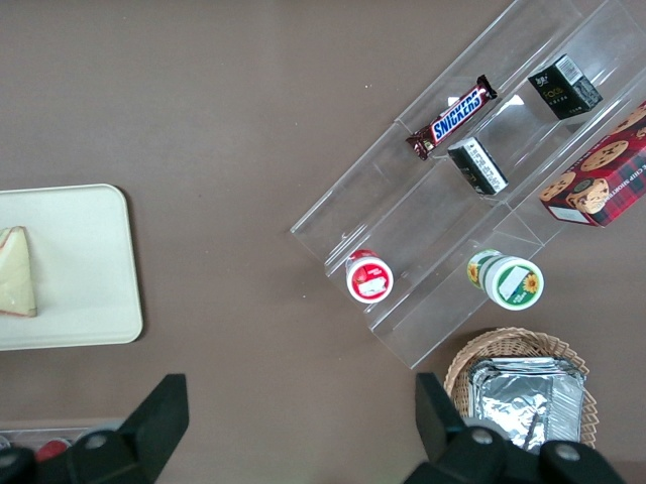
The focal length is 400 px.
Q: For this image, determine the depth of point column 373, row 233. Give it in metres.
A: 0.619m
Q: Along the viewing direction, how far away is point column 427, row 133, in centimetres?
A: 50.2cm
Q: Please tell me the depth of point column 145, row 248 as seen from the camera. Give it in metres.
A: 0.630m
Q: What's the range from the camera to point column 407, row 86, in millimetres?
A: 591mm
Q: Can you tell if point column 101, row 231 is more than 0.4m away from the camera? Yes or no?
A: yes
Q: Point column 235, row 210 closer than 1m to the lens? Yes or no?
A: yes
